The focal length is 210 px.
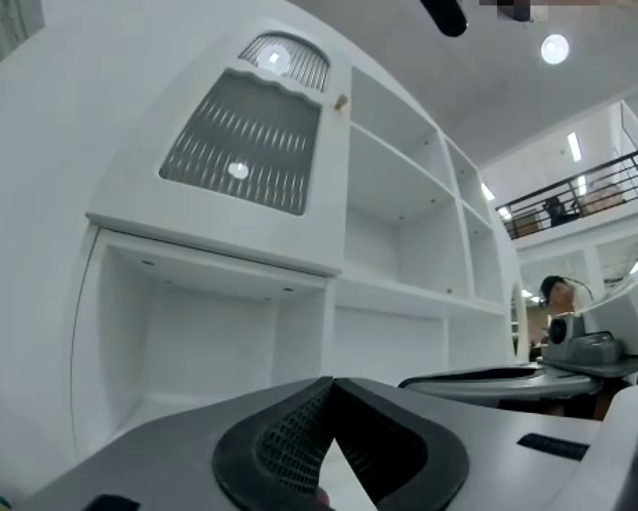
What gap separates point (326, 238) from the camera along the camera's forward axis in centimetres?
26.3

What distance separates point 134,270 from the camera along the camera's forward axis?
0.752 ft

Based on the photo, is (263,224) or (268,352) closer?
(263,224)

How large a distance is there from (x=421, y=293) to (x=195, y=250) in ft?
1.143

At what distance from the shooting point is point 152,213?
0.177 m

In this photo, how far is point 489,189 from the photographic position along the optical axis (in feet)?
12.607

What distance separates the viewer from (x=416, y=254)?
61.5 cm

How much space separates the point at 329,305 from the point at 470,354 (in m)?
0.702

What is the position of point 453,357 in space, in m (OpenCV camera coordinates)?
(0.518, 0.383, 0.654)

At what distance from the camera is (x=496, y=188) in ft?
12.244

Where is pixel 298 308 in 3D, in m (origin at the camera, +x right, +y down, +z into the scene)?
(-0.032, 0.085, 0.325)

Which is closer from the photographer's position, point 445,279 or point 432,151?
point 445,279

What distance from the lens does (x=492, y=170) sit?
11.413 feet

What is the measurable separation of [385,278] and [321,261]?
0.444 m

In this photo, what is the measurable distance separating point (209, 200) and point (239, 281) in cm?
10.9

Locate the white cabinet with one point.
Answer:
(4, 229)

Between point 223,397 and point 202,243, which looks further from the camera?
point 223,397

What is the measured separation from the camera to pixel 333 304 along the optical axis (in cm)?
25.9
